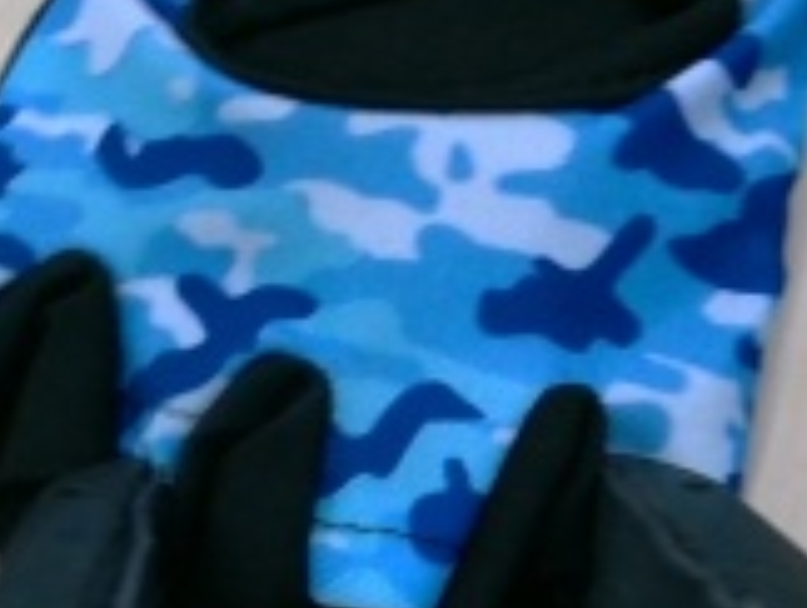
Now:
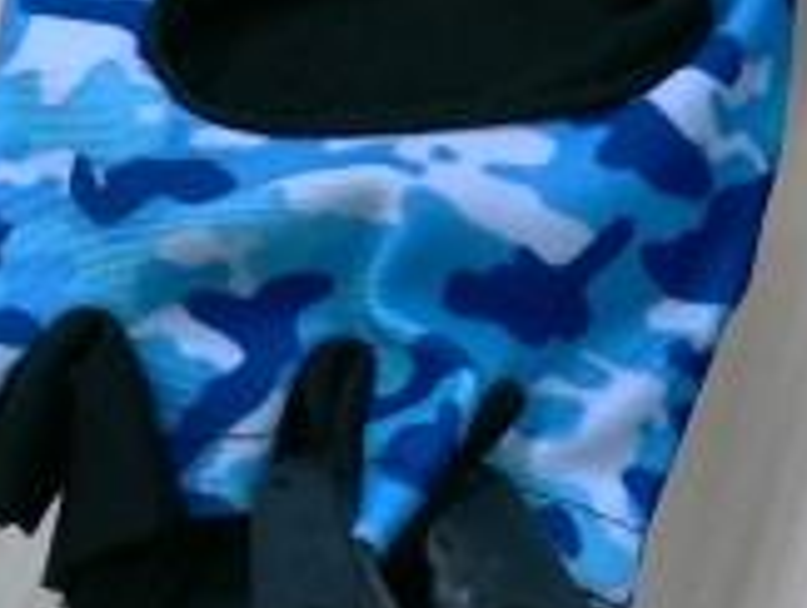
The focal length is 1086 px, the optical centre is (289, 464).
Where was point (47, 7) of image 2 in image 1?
moved
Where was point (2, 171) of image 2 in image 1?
moved
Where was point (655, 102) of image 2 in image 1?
moved
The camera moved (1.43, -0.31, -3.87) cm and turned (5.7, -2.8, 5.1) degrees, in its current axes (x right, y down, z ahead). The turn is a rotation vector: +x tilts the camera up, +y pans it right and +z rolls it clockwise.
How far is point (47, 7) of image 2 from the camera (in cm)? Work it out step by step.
Same point in image 1: it moved, so can't triangulate
Estimated depth ≈ 9.8 cm
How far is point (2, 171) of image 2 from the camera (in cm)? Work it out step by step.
Same point in image 1: it moved, so can't triangulate
Estimated depth ≈ 9.5 cm
